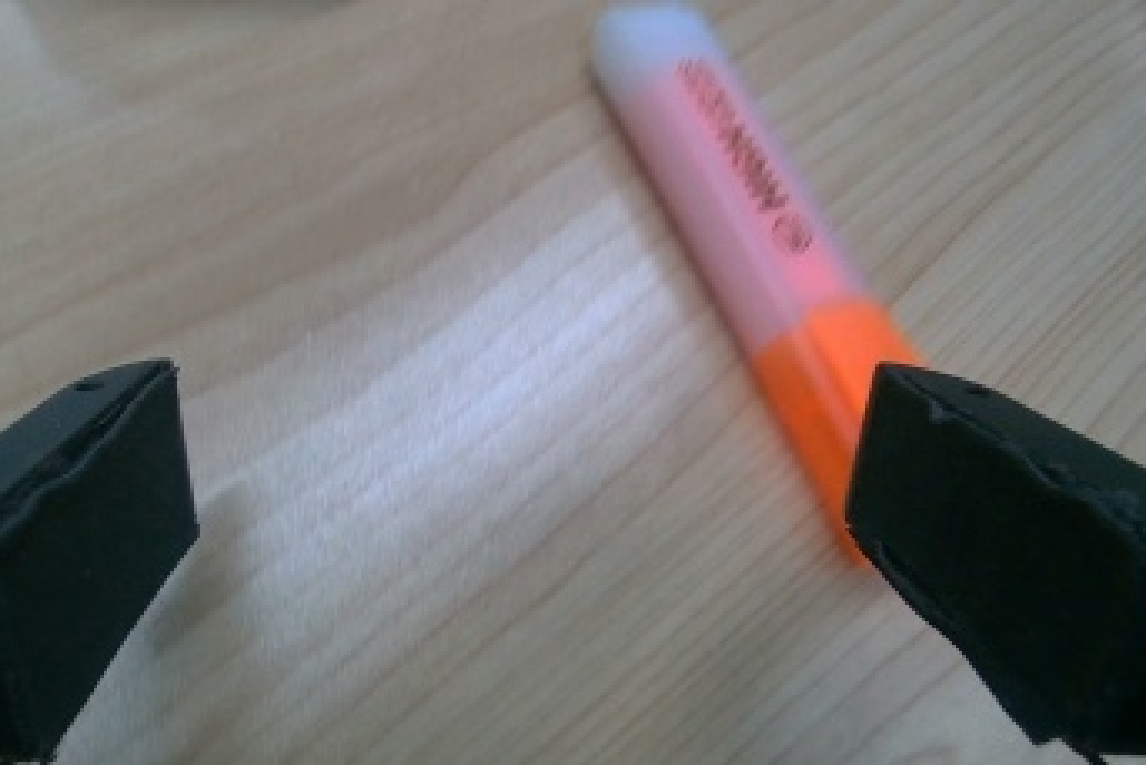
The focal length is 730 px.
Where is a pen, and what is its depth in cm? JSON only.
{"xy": [816, 332], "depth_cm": 12.0}
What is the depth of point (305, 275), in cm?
12.9
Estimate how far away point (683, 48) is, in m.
0.14
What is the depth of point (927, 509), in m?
0.08
